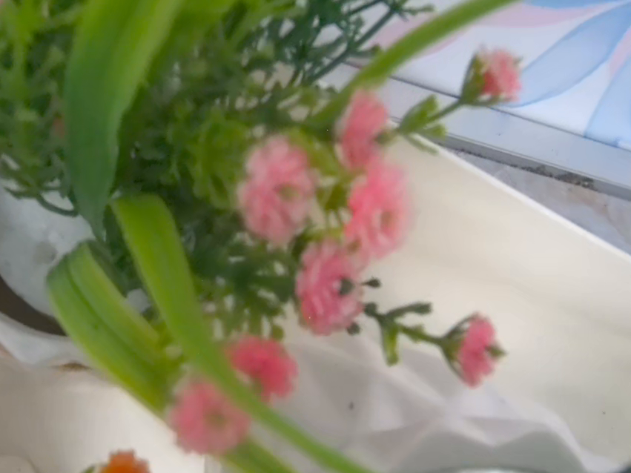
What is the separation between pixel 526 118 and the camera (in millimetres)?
299

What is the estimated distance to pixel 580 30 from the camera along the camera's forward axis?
0.25 meters

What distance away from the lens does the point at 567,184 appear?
290 mm

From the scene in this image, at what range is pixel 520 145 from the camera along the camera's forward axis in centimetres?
28.9

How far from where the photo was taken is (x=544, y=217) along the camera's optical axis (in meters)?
0.18

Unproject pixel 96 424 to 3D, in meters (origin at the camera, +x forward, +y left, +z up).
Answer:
(0.176, 0.086, -0.069)

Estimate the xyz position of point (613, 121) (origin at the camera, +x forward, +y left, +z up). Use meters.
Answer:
(0.307, -0.157, 0.055)

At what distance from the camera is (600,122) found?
12.10 inches

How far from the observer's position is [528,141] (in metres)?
0.29

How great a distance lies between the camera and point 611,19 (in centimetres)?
24.7

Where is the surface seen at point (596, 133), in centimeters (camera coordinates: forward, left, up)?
(31.3, -15.2, 5.0)

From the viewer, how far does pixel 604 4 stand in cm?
24.0
